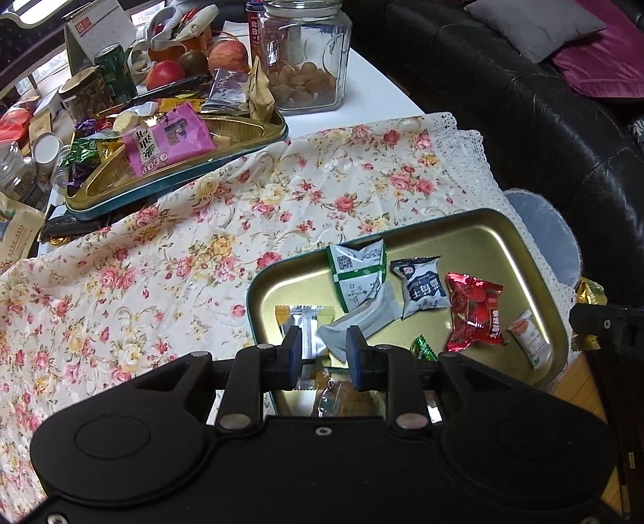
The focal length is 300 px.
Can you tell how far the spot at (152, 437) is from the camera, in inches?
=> 1.9 inches.
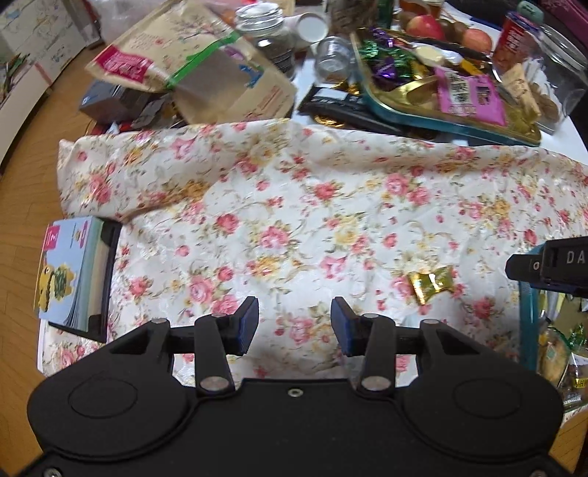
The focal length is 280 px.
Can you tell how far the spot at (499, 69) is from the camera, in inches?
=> 11.6 inches.
